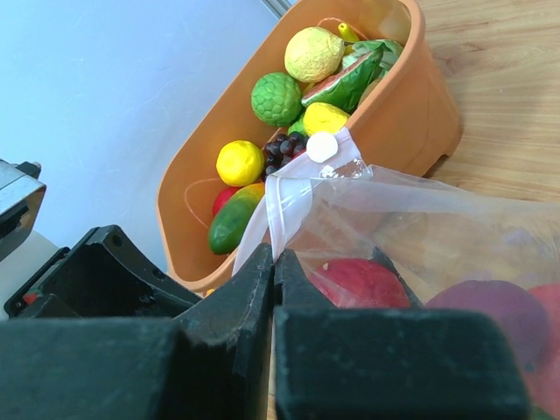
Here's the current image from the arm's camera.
Could you estimate how far point [235, 383] is from the camera (centimetres)?
5.7 centimeters, roughly.

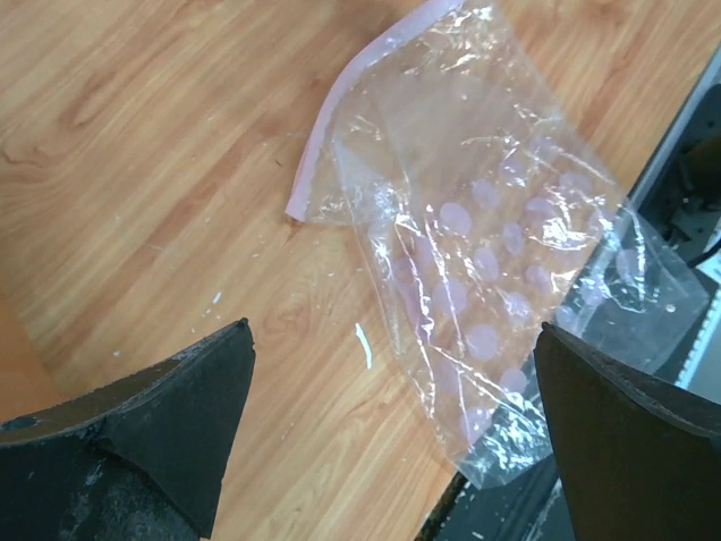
Could you estimate how far point [117, 392] is from the camera (centimetres)?
9.4 centimeters, roughly.

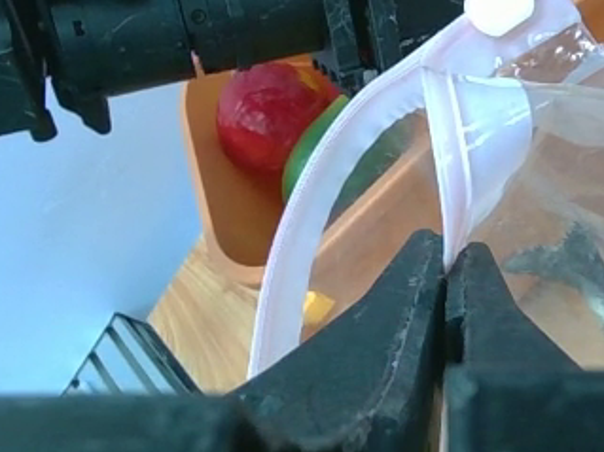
Could you estimate how far point [292, 69] is from the camera (centimetres)?
55.0 centimeters, roughly.

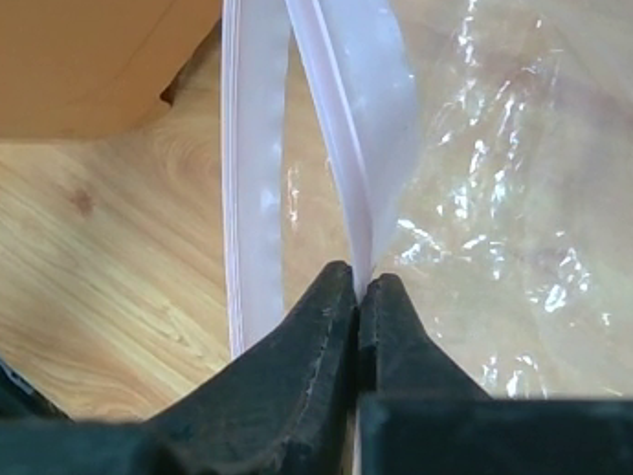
Could you estimate how far point [597, 182] is from the camera (centimetres)?
29.8 centimeters, roughly.

